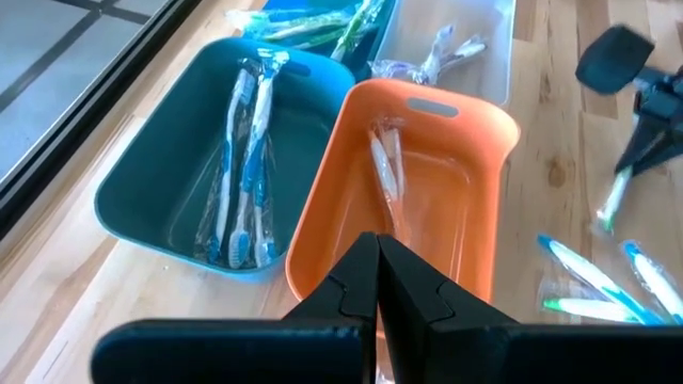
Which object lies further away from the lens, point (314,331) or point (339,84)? Point (339,84) sits farther back.
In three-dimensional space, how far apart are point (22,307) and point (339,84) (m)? That's roughly 0.319m.
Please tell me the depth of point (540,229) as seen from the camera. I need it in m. Approximately 0.321m.
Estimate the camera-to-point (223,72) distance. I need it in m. About 0.328m.
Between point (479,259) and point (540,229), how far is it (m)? Straight line: 0.091m.
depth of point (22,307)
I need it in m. 0.274m, roughly.
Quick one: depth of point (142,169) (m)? Looks like 0.269m.
